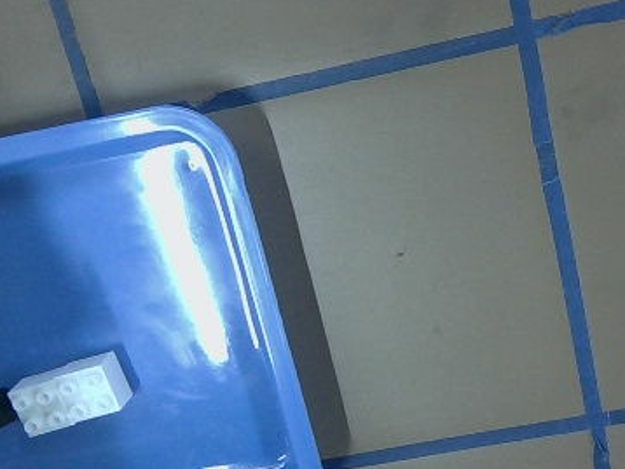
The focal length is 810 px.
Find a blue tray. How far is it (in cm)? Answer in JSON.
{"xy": [18, 257], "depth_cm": 48.7}
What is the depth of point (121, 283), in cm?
48.8
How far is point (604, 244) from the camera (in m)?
0.466
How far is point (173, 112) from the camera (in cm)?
42.6
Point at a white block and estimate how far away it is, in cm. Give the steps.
Position in the image: (84, 389)
Edge pixels: (16, 412), (125, 377)
Apparent size = sqrt((125 - 16)^2 + (412 - 377)^2) = 114 px
True size ≈ 6.8 cm
Distance = focal length * true size / apparent size = 810 * 6.8 / 114 = 48.3 cm
